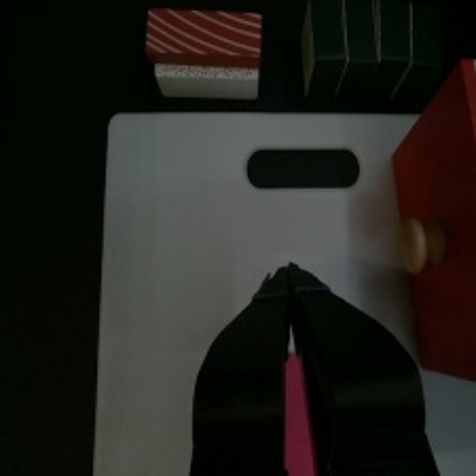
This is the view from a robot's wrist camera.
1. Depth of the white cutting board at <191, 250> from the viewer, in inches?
8.7 inches.
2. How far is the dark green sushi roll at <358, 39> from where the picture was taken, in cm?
21.5 centimeters.
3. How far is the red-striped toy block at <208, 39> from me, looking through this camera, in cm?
21.3 centimeters.
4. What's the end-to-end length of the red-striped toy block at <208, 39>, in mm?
72 millimeters.
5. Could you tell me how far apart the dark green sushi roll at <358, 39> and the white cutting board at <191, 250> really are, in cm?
15.2 centimeters.
